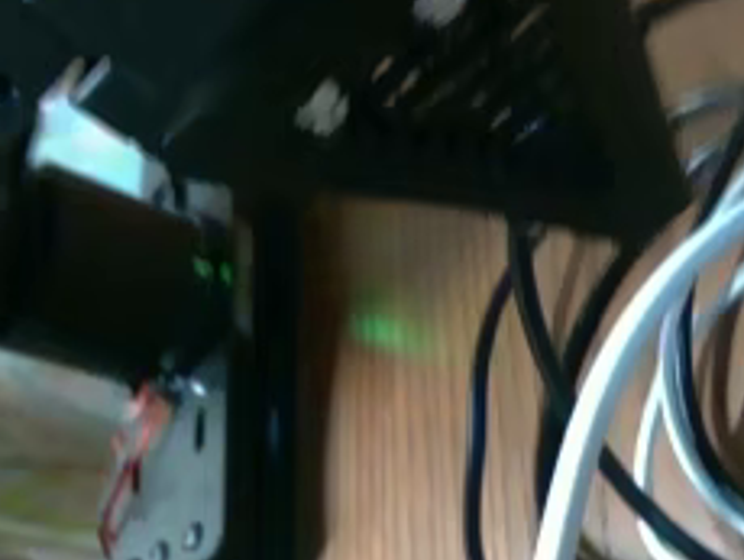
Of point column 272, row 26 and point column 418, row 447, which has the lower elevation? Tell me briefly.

Point column 418, row 447 is lower.

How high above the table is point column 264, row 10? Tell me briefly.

It's 5.4 inches up.

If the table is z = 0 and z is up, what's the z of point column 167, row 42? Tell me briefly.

Its height is 5.6 inches.

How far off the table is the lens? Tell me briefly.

The camera is at 7.2 inches.

